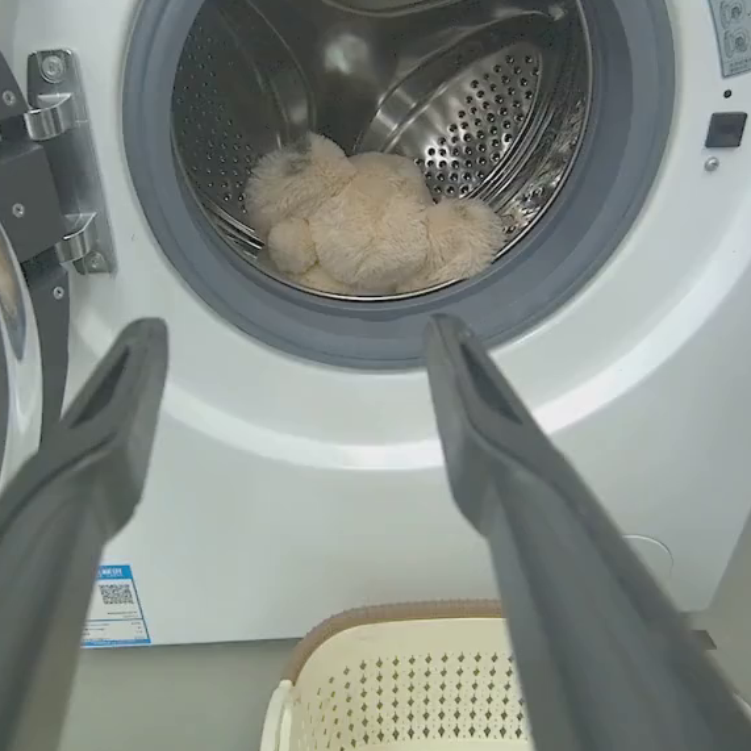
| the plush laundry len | 211 mm |
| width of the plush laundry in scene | 122 mm |
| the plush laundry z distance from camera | 522 mm |
